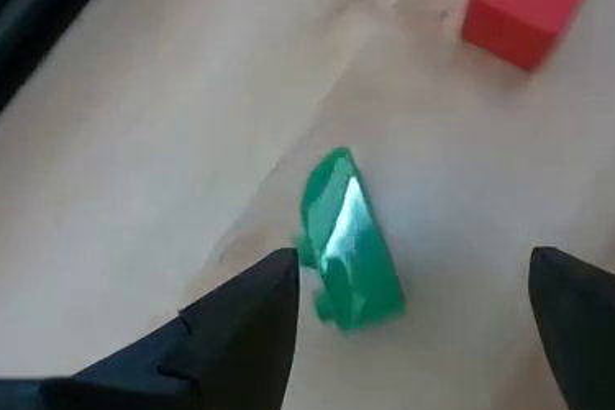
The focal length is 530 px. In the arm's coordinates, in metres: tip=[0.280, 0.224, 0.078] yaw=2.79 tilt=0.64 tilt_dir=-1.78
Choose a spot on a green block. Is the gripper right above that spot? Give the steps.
Green block: at (346, 243)
Going straight down, the gripper lands at: (417, 297)
Gap right in the image: about -0.017 m
Gap up in the image: about 0.013 m
Image right, in the arm's axes = (cos(yaw), sin(yaw)) = (cos(2.79), sin(2.79)) = (-0.939, 0.344)
Image up, in the arm's axes = (-sin(yaw), cos(yaw)) = (-0.344, -0.939)
Move = gap right * image right + gap up * image up = -0.017 * (-0.939, 0.344) + 0.013 * (-0.344, -0.939) = (0.011, -0.018) m
New position = tip + move = (0.280, 0.224) + (0.011, -0.018) = (0.291, 0.206) m
Distance to move = sqrt(0.011^2 + (-0.018)^2) = 0.021 m
Lined up (within 0.02 m)? 0.021 >= 0.02, so no
